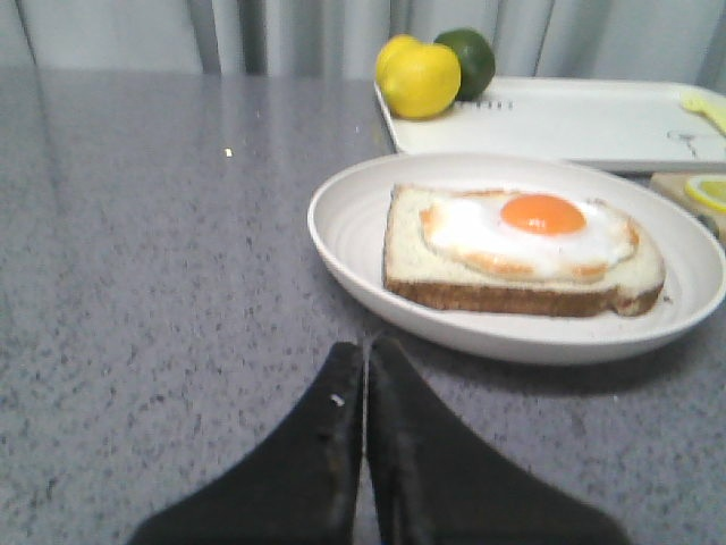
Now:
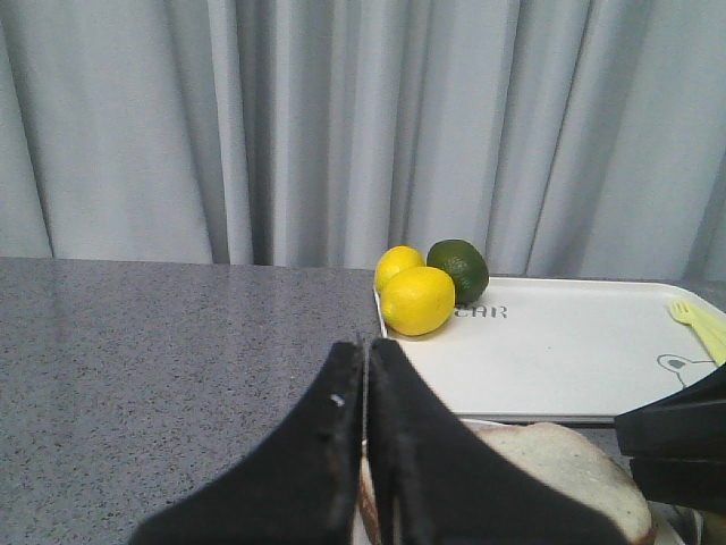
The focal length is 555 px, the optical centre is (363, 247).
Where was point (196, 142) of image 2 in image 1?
out of view
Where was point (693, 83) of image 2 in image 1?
out of view
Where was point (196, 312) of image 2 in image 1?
[189, 104]
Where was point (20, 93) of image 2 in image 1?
out of view
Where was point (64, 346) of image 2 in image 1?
[53, 123]
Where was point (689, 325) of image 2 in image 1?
[700, 112]
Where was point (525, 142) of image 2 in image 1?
out of view
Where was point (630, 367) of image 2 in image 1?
[639, 139]
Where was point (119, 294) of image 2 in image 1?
[107, 90]
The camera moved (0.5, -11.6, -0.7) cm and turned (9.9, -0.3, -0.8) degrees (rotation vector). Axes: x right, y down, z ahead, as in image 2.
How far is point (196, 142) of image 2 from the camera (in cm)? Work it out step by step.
Same point in image 1: out of view, so can't triangulate
Depth ≈ 69.8 cm
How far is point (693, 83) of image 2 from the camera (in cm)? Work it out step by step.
Same point in image 1: out of view, so can't triangulate
Depth ≈ 66.6 cm
